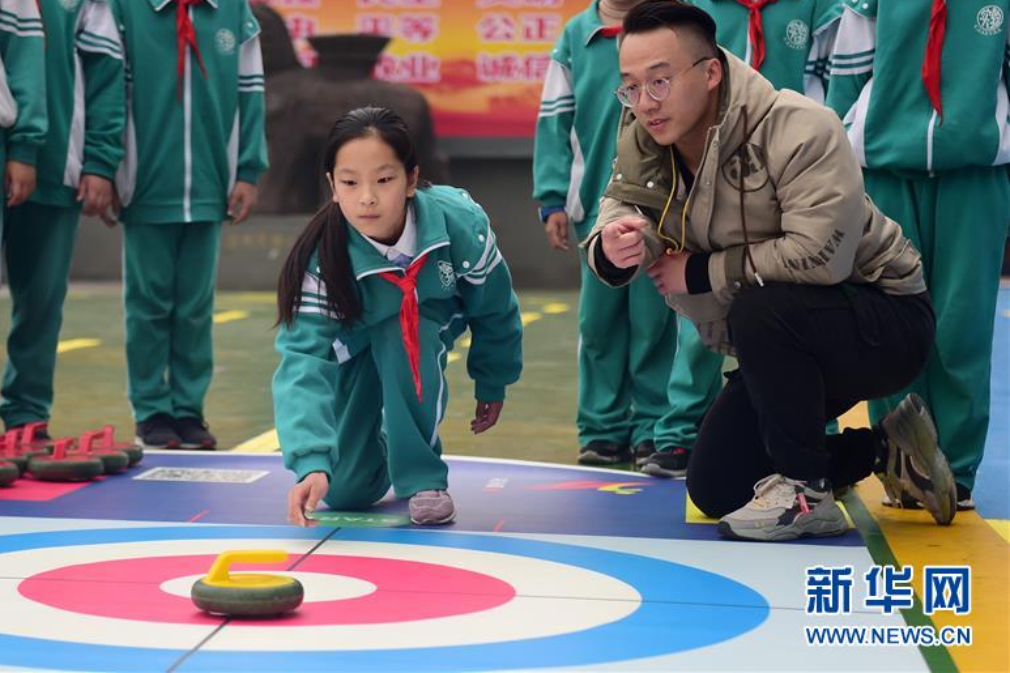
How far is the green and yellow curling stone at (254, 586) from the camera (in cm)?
478.1
